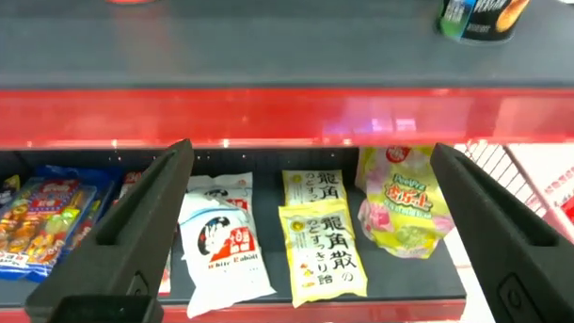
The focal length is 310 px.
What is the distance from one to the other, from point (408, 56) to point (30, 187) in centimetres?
69.3

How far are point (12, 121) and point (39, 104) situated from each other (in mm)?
24

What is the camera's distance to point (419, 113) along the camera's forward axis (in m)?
0.213

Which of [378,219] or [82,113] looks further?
[378,219]

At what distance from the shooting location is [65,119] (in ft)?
0.697

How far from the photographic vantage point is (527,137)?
0.220 meters

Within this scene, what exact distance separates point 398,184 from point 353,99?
0.984ft

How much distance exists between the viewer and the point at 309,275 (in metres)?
0.487

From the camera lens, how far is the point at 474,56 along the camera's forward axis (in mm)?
238

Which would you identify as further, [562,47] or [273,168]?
[273,168]

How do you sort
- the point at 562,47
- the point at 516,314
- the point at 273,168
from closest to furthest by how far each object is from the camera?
the point at 516,314 < the point at 562,47 < the point at 273,168

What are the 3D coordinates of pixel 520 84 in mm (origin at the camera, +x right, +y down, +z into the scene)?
(165, -55, 216)

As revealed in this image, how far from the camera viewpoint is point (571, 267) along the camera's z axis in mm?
72

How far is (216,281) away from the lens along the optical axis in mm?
462

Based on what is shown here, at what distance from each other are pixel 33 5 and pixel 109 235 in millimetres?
374

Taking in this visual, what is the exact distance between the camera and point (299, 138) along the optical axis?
8.53 inches

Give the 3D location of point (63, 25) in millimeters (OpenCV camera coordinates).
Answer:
(-202, -123, 283)

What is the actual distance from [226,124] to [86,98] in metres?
0.094

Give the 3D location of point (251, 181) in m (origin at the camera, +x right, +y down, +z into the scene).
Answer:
(-0.071, 0.041, 0.633)

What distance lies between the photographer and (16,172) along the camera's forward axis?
25.10 inches

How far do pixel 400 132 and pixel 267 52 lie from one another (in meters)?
0.116

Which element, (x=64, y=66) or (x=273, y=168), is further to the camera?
(x=273, y=168)

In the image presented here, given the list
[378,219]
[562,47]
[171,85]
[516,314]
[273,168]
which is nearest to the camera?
[516,314]
